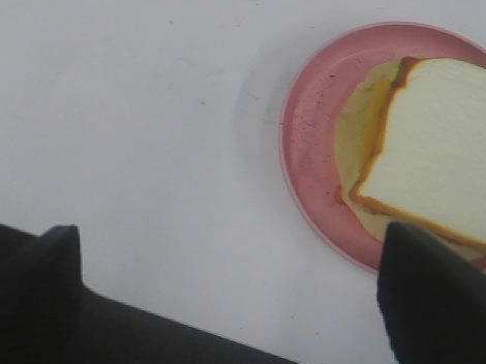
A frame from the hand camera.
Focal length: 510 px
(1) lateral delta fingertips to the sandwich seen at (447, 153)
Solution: From here, 6.2 in right.
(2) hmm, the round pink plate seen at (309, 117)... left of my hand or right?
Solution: Right, I think.
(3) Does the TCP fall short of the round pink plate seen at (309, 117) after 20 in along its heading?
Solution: No
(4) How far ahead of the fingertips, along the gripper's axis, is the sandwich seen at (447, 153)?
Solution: Around 9.2 in to go.
